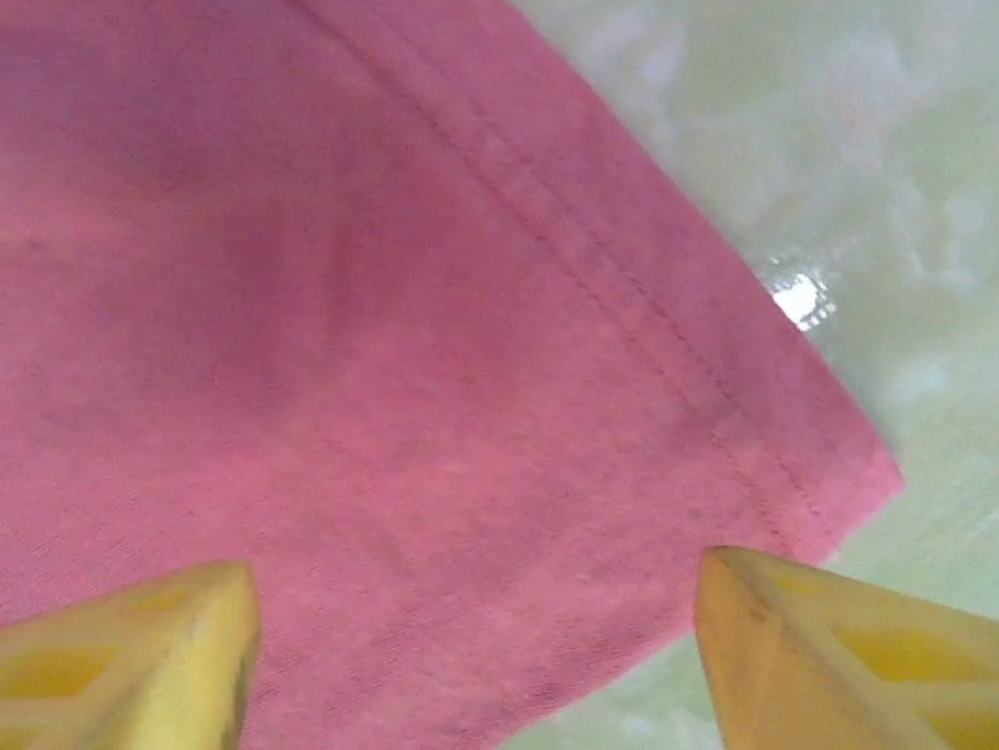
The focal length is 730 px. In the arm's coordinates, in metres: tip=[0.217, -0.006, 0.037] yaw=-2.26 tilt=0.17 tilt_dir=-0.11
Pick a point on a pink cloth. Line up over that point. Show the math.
Pink cloth: pixel (265, 257)
Going straight down, the gripper lands at: (490, 478)
Offset right in the picture ≈ -0.033 m
Offset up in the picture ≈ 0.037 m
Picture right, in the arm's axes = (cos(yaw), sin(yaw)) = (cos(-2.26), sin(-2.26)) = (-0.636, -0.772)
Picture up, in the arm's axes = (-sin(yaw), cos(yaw)) = (0.772, -0.636)
Move = offset right × picture right + offset up × picture up = -0.033 × (-0.636, -0.772) + 0.037 × (0.772, -0.636) = (0.050, 0.002) m
New position = tip + move = (0.217, -0.006) + (0.050, 0.002) = (0.267, -0.004) m
Length of the move = √(0.050² + 0.002²) = 0.050 m
Already lined up (within 0.02 m)? 0.050 ≥ 0.02, so no
